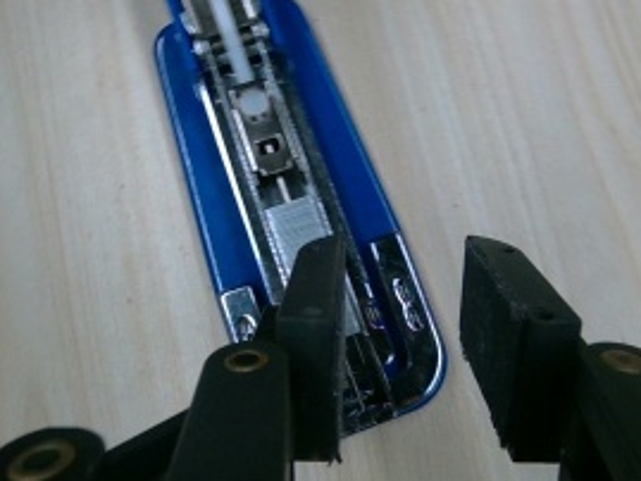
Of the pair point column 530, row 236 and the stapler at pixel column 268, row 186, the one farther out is point column 530, row 236.
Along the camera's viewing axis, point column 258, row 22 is 5.5in out.
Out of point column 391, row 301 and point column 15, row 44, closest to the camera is point column 391, row 301.
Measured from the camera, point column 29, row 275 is 6.4in away.
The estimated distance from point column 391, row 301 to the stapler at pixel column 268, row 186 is 1.8in.
